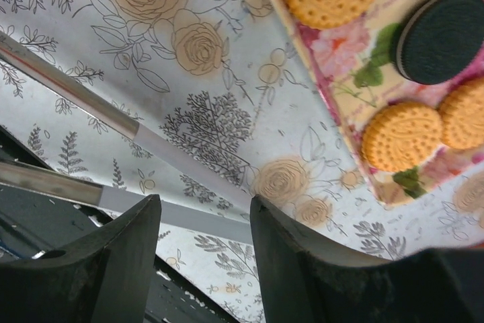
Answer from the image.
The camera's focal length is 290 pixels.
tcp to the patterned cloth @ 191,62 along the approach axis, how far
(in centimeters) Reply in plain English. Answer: The patterned cloth @ 191,62 lies ahead of the gripper tips, along the gripper axis, by 6.4 cm.
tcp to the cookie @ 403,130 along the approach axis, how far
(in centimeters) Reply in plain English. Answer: The cookie @ 403,130 lies ahead of the gripper tips, along the gripper axis, by 4.9 cm.
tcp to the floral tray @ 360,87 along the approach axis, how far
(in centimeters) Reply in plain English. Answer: The floral tray @ 360,87 lies ahead of the gripper tips, along the gripper axis, by 6.6 cm.
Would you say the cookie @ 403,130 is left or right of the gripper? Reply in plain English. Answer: With respect to the fingers, the cookie @ 403,130 is located on the right.
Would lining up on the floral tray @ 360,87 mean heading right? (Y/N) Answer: Y
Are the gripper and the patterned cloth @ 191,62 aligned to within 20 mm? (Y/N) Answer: N
